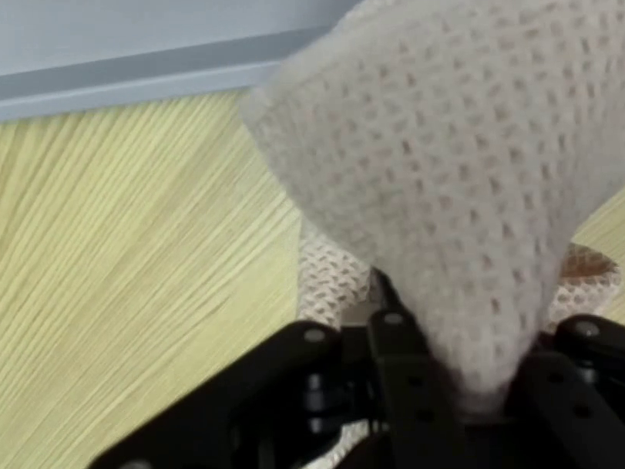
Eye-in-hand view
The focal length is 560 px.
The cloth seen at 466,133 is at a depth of 110 millimeters.
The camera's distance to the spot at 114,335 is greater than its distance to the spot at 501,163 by 291 millimeters.
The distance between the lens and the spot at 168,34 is 277 millimeters.
